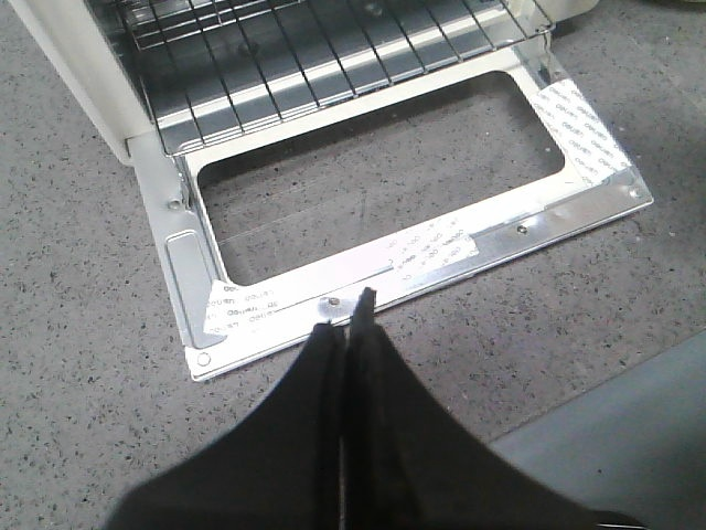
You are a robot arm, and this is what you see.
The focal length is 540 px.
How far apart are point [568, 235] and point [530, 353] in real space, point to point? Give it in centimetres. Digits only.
7.3

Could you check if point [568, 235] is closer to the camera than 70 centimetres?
yes

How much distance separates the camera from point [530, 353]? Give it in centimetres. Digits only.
32.0

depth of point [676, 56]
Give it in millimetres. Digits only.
423

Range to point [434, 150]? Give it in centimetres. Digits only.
38.7

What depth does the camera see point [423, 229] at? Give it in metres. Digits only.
0.321

